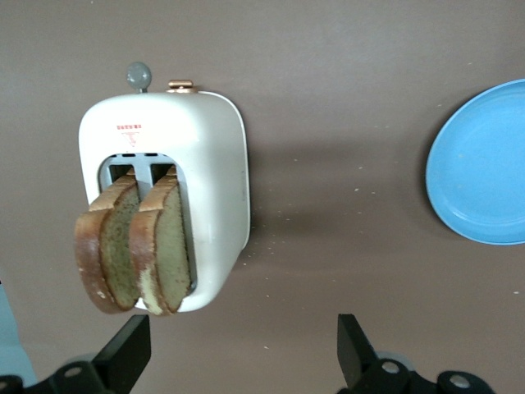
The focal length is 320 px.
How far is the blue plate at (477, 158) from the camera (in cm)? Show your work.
Real span ≈ 17.9 cm
Opposite edges: (475, 97), (475, 240)
Span in pixels = 240 - 97 = 143 px
Depth = focal length * real span / span in pixels = 320 * 17.9 / 143 = 40.1 cm
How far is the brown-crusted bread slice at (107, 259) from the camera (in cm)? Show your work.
Real span ≈ 10.2 cm
Opposite edges: (107, 189), (107, 312)
Span in pixels = 312 - 189 = 123 px
Depth = focal length * real span / span in pixels = 320 * 10.2 / 123 = 26.5 cm
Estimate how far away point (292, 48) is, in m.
0.39
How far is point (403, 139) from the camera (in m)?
0.40
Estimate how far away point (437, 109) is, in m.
0.39
